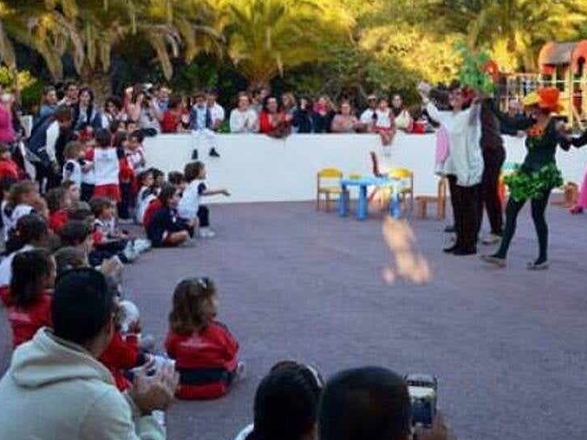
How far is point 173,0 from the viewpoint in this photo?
27065 mm

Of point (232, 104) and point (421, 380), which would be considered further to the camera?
point (232, 104)

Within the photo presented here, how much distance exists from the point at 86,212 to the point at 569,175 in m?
12.3

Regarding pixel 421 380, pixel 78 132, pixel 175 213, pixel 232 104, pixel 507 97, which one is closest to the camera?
pixel 421 380

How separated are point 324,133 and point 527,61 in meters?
16.3

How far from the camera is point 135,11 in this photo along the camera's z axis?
82.9 feet

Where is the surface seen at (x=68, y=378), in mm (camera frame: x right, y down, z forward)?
(-632, 447, 3100)

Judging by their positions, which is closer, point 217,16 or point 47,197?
point 47,197

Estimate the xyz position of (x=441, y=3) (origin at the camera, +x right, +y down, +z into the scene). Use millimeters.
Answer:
(4882, -7155, 35380)

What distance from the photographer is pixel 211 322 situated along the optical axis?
648 cm

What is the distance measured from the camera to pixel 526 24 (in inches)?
1374

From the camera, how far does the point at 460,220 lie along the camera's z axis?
1199 centimetres

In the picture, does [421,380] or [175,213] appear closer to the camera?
[421,380]

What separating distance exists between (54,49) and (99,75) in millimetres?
2851

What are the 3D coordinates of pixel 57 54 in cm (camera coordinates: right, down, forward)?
(-490, -345, 2269)

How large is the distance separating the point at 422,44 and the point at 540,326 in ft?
81.5

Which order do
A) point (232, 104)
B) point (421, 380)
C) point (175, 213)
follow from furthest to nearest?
point (232, 104) > point (175, 213) > point (421, 380)

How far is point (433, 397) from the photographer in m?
3.12

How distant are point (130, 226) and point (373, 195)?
14.2ft

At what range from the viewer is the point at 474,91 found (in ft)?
39.6

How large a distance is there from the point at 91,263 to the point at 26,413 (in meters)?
6.63

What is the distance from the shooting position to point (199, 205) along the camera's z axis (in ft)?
46.1

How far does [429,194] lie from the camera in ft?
63.1
